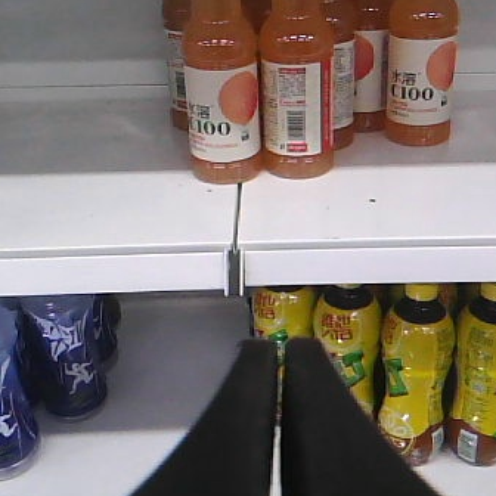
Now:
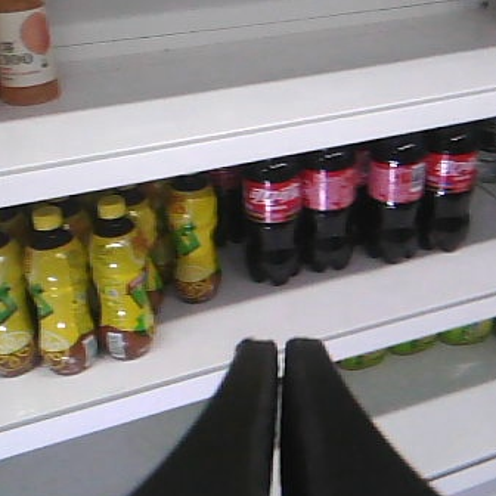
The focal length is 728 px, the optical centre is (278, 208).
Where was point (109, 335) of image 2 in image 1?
[463, 434]
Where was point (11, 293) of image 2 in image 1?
[363, 359]
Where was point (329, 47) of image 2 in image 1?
out of view
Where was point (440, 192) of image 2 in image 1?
out of view
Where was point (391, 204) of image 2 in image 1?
out of view
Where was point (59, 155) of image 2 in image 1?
[471, 226]
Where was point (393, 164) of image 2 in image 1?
out of view
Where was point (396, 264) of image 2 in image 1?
out of view
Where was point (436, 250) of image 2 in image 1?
out of view
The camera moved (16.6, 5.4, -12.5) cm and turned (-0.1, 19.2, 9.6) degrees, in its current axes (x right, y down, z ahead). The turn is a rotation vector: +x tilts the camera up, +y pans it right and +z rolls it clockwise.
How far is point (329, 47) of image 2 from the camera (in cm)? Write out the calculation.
Same point in image 1: out of view, so can't triangulate
Estimated depth ≈ 101.1 cm
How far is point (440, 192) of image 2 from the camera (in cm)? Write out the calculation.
Same point in image 1: out of view, so can't triangulate
Estimated depth ≈ 102.4 cm
